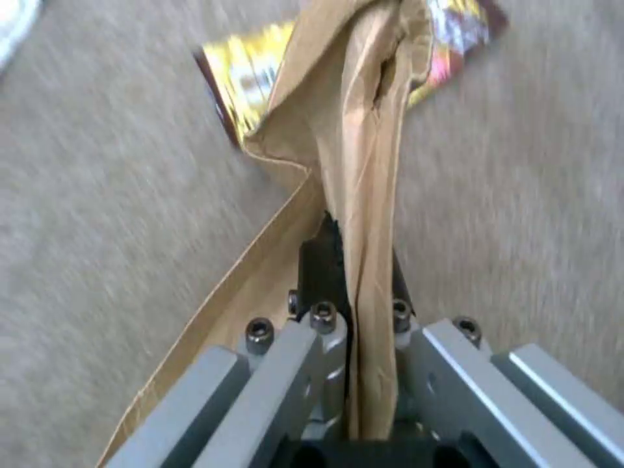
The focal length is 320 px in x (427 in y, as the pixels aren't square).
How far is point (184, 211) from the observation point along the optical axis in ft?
0.66

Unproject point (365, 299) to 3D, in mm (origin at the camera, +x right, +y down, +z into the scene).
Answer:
(17, 16, 101)

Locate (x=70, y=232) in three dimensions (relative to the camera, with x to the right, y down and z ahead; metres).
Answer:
(-0.151, -0.001, 0.198)

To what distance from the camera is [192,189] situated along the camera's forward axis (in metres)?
0.21

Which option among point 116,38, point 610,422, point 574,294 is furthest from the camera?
point 116,38

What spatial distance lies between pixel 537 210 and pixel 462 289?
65 millimetres

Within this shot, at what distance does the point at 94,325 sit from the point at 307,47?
168 mm

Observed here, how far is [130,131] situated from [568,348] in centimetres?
29.0

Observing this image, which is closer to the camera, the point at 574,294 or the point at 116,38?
the point at 574,294

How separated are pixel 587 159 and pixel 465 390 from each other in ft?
0.70

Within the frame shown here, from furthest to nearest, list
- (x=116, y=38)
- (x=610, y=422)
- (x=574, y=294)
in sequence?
(x=116, y=38), (x=574, y=294), (x=610, y=422)

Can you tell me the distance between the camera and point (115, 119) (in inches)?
8.59

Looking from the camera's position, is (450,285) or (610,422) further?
(450,285)

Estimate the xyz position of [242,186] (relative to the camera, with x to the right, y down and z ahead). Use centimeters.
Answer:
(-4.5, -2.4, 20.7)

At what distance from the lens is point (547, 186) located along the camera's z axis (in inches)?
8.00

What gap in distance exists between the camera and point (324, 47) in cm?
11.9

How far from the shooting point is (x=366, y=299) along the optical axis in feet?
0.33

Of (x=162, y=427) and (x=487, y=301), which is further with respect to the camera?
(x=487, y=301)

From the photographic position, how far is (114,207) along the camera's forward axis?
0.20 m

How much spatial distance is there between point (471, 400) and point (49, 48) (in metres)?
0.31

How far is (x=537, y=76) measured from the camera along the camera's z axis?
0.22 meters

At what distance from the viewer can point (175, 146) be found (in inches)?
8.41

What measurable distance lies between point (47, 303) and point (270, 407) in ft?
0.63
